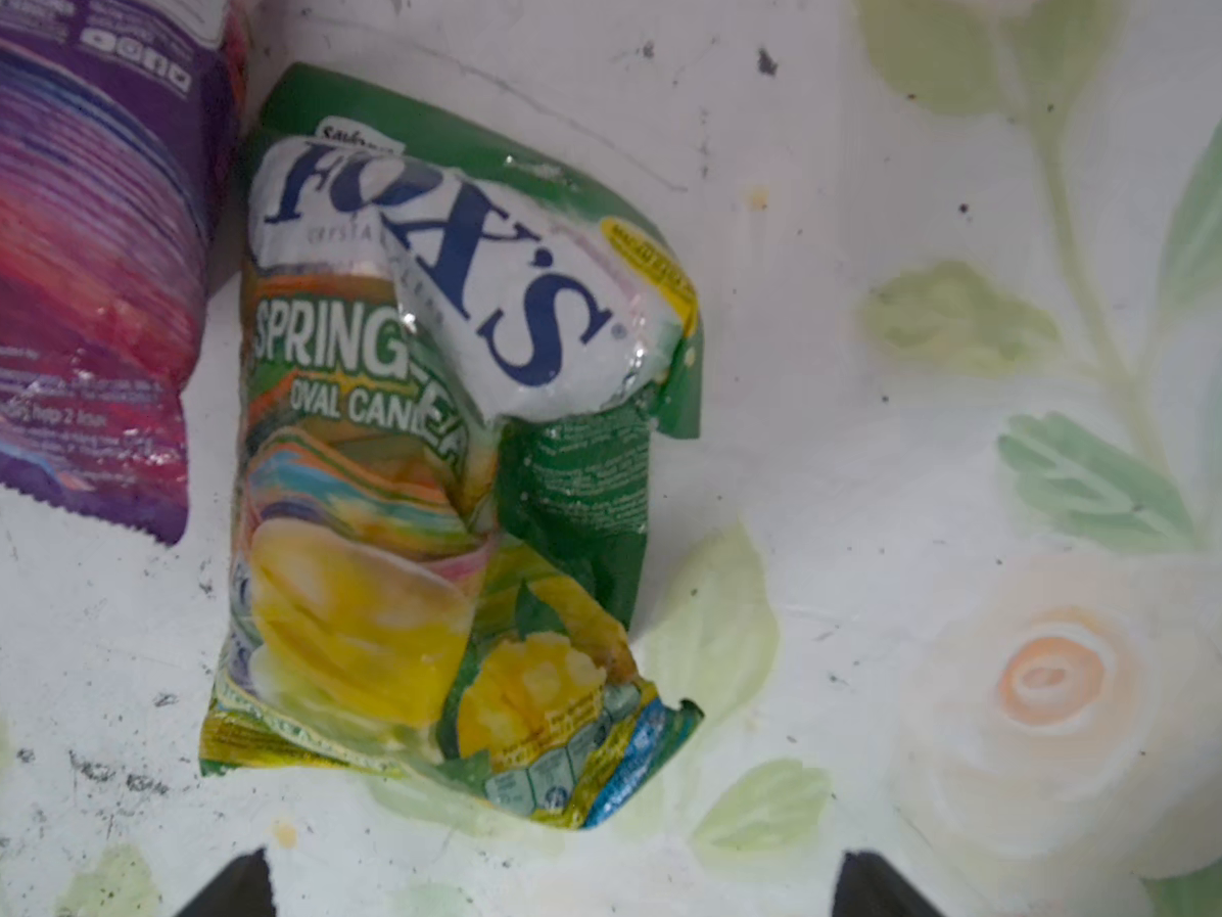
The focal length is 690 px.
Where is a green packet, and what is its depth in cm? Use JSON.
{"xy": [467, 305], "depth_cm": 11.3}
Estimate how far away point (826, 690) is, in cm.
17.0
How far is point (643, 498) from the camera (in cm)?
16.5
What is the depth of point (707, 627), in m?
0.17
